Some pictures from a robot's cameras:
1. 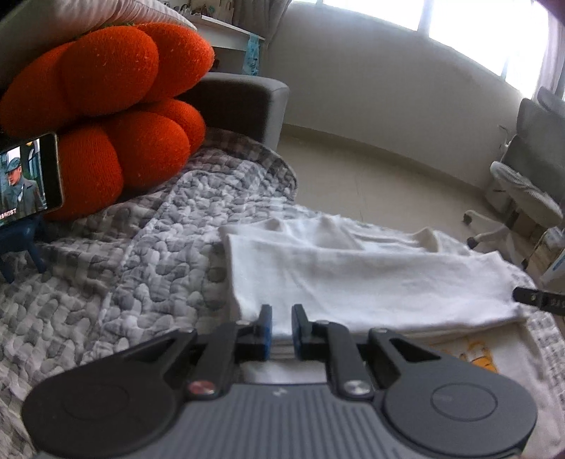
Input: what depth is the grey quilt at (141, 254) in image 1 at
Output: 0.209 m
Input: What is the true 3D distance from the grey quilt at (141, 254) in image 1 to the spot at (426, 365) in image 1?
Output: 0.221 m
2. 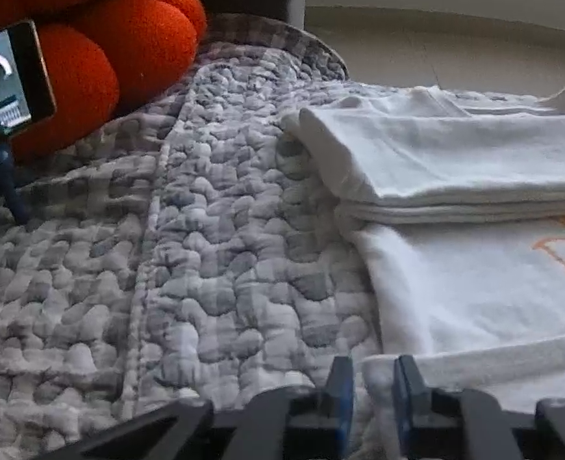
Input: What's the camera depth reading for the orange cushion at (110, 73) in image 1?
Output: 0.188 m
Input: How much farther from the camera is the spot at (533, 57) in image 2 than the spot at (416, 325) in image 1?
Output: 1.524 m
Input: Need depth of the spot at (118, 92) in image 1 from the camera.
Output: 0.215 m
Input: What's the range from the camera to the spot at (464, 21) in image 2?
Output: 1.883 m
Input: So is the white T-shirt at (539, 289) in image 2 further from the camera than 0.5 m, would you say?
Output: no
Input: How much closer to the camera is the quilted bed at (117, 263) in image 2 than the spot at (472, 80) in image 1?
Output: 1.011 m
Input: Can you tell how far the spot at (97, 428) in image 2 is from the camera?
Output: 0.188 m
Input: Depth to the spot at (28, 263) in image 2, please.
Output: 0.279 m
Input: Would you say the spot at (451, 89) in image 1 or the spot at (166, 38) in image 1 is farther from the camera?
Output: the spot at (451, 89) in image 1
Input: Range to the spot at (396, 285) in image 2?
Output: 0.206 m
